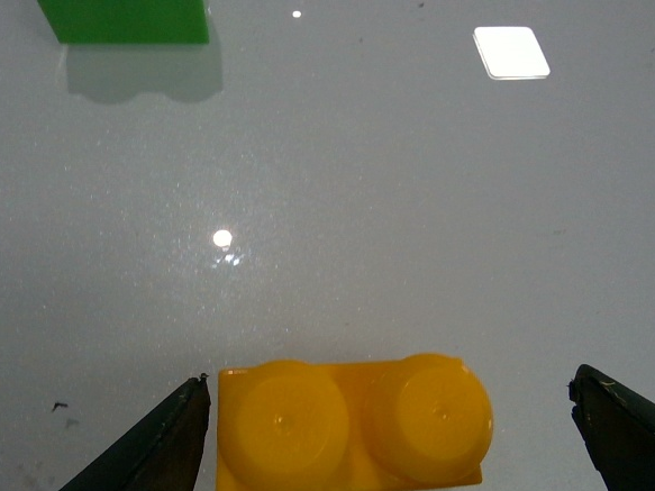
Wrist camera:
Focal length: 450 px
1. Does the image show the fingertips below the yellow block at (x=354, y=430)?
no
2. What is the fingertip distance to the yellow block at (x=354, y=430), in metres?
0.014 m
